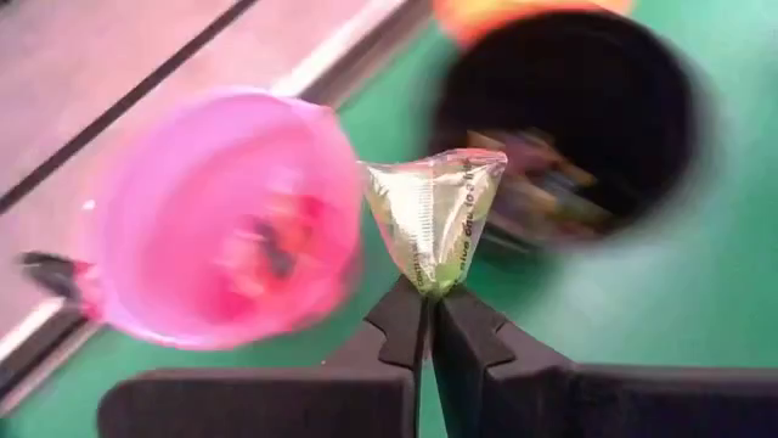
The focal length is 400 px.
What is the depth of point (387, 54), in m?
0.38
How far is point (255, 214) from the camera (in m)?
0.30
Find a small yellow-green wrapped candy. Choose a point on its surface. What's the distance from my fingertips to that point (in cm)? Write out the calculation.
Where the fingertips would meet: at (428, 291), depth ≈ 11.0 cm
Small yellow-green wrapped candy: at (437, 217), depth ≈ 9.2 cm
Ahead = object depth − fingertip depth = 9.2 − 11.0 = -1.8 cm
Right of the fingertips ≈ 0.1 cm
Down from the fingertips ≈ -2.0 cm
Total distance = √(ahead² + right² + down²) = √((-1.8)² + 0.1² + (-2.0)²) = 2.7 cm
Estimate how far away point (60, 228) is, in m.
1.41
